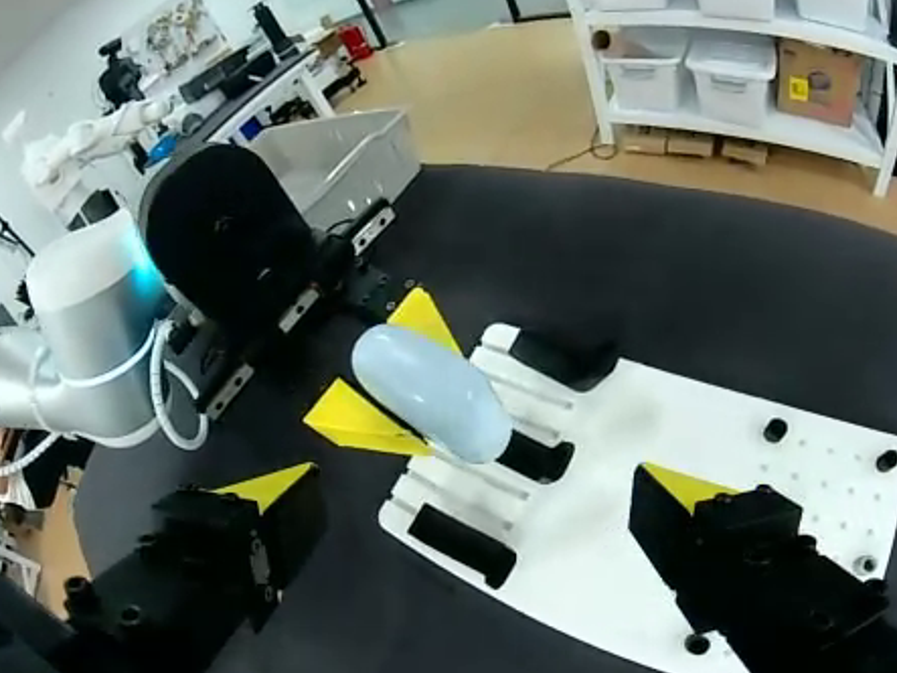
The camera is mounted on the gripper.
> How far does the camera sit from the case at (434, 392)? Use millimetres.
around 115 millimeters
> Any idea how wide the case at (434, 392) is? Use millimetres.
around 25 millimeters
> longest dimension the case at (434, 392)
Use millimetres.
around 56 millimeters
